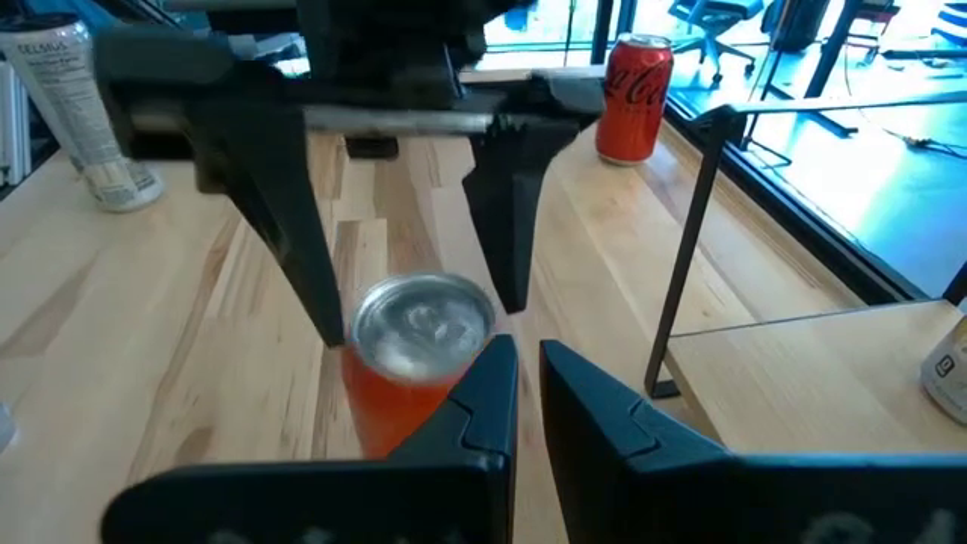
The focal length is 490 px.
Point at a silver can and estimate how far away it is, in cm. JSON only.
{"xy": [46, 40], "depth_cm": 35.9}
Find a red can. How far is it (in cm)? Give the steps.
Location: (639, 62)
Edges: (620, 164), (646, 35)
Size in the image = √((646 - 620)² + (164 - 35)²) = 132 px
Real size ≈ 12.9 cm
Distance = focal length × real size / size in the image = 490 × 12.9 / 132 = 47.9 cm
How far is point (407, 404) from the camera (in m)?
0.171
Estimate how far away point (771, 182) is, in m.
0.488
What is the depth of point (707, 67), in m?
3.346
